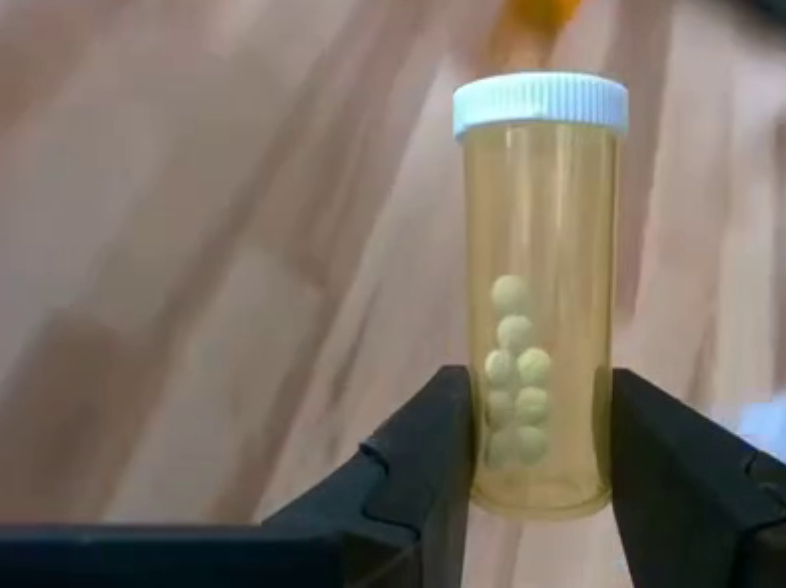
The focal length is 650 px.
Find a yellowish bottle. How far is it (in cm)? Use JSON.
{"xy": [539, 120], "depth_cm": 9.6}
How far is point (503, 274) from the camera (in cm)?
10.0
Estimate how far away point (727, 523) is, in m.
0.062
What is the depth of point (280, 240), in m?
0.260
